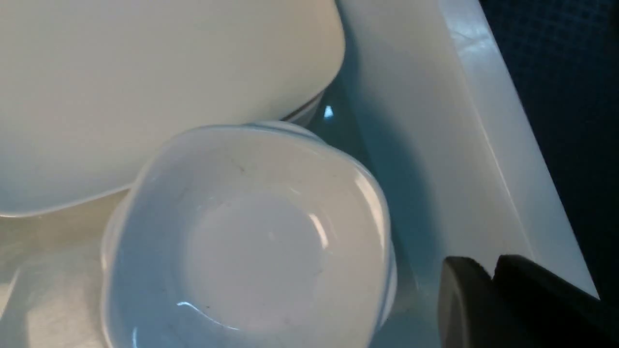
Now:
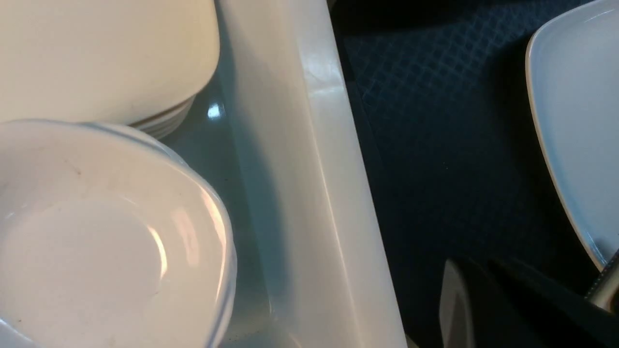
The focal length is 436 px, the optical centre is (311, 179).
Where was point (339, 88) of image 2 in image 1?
[489, 42]
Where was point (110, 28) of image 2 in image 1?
[244, 39]
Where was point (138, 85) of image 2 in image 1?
[275, 86]
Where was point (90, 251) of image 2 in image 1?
[259, 240]
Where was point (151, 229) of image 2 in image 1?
[310, 214]
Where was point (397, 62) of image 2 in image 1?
[515, 21]
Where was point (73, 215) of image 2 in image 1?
[241, 208]
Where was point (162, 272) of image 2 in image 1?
[325, 253]
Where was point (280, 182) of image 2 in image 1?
[424, 155]
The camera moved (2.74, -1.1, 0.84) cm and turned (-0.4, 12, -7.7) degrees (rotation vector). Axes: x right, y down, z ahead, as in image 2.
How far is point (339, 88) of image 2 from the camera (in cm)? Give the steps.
Match in image 1: (489, 42)
Lens distortion: small
Without the rotation = (489, 42) rotated by (0.4, -12, 7.7) degrees = (406, 65)
Disparity in x = 406 - 339 = 67 px
Pixels from centre = 406 - 311 = 95 px
Depth = (focal length * move right - pixels from centre * move ahead) / disparity = (436 * 2.74 - 95 * 0.84) / 67 = (1194.64 - 79.8) / 67 = 1114.84 / 67 = 16.6 cm
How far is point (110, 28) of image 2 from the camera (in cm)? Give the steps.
Match in image 1: (244, 39)
Lens distortion: small
Without the rotation = (244, 39) rotated by (0.4, -12, 7.7) degrees = (167, 14)
Disparity in x = 167 - 110 = 57 px
Pixels from centre = 167 - 311 = -144 px
Depth = (focal length * move right - pixels from centre * move ahead) / disparity = (436 * 2.74 - (-144) * 0.84) / 57 = (1194.64 - (-120.96)) / 57 = 1315.6 / 57 = 23.1 cm
